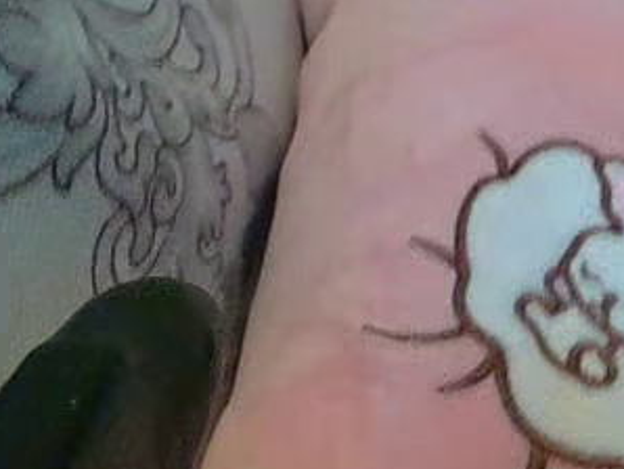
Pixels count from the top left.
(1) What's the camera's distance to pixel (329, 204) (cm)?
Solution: 22.0 cm
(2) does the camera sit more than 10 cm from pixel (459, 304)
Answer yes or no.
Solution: yes
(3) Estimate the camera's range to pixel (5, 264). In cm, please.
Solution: 13.7 cm
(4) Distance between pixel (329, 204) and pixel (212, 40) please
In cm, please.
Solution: 5.4 cm
